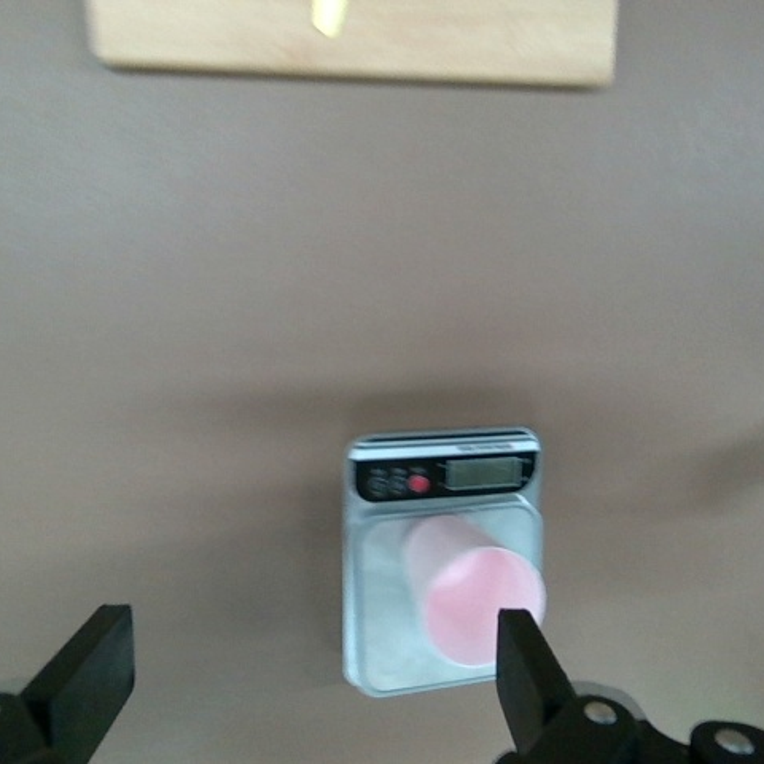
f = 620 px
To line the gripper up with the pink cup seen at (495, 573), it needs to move 91 mm to the right.
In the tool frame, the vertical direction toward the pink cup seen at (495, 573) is down.
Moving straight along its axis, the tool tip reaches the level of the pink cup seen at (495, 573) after 192 mm.
